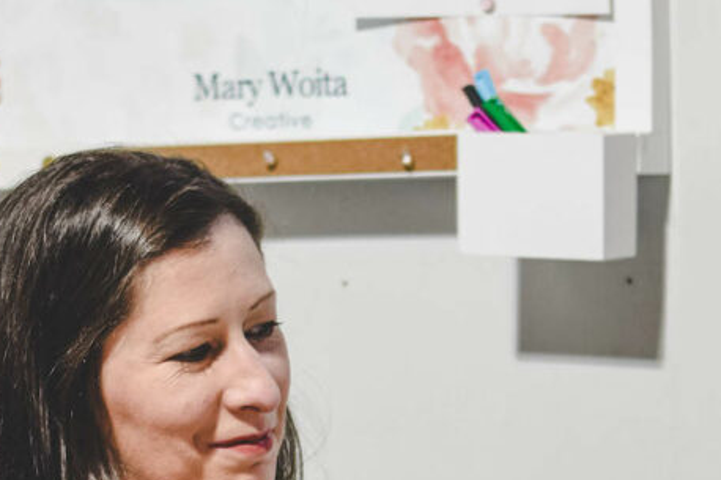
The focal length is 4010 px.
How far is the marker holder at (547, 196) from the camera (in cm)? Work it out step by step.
Opposite edges: (456, 196), (637, 196)
True size ≈ 13.6 cm
Size in pixels = 637 - 456 = 181 px
Depth = focal length * true size / size in pixels = 4010 * 13.6 / 181 = 301.3 cm
